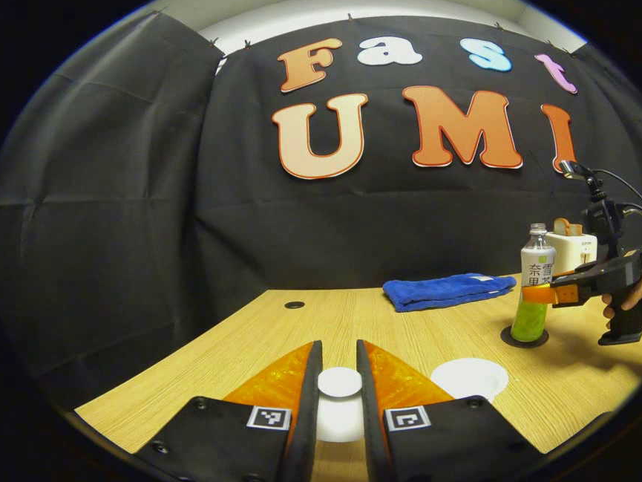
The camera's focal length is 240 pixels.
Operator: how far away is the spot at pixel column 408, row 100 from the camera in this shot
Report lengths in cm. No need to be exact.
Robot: 59 centimetres
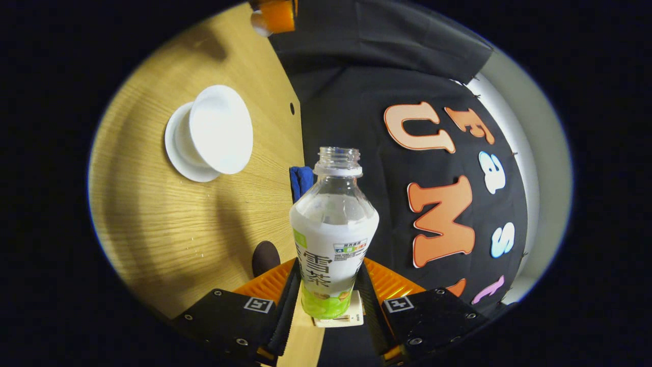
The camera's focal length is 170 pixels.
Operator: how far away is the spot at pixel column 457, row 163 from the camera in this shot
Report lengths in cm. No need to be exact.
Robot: 51 centimetres
